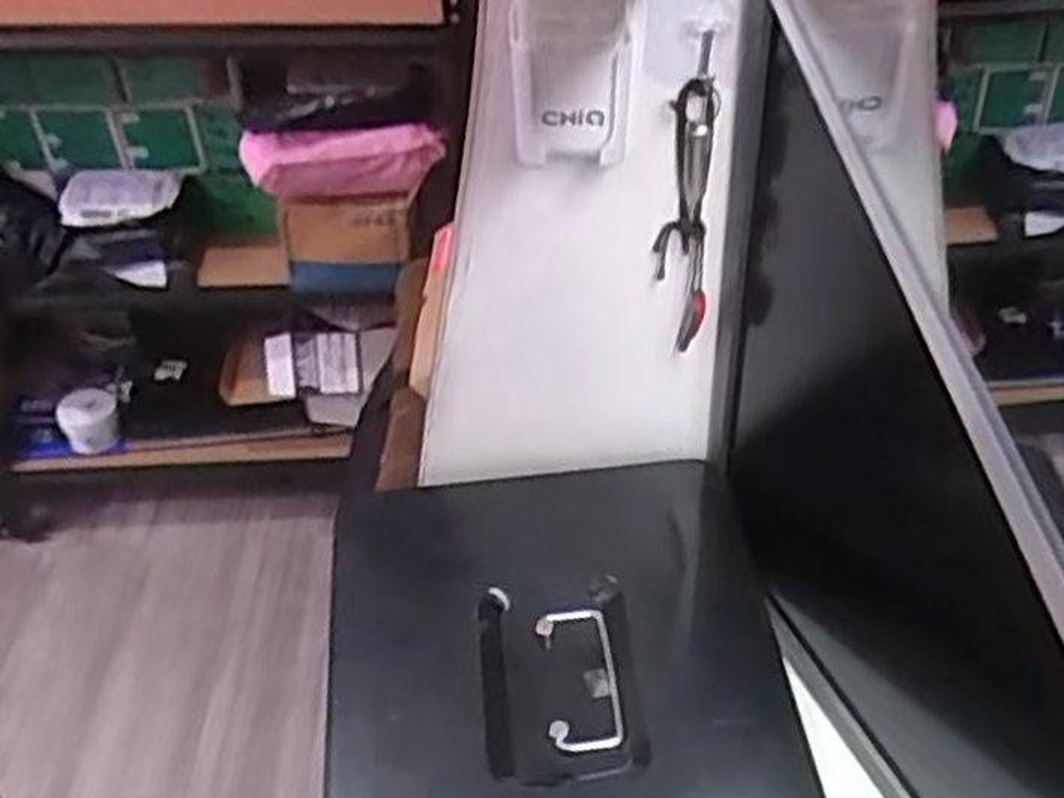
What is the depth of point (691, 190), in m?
0.58
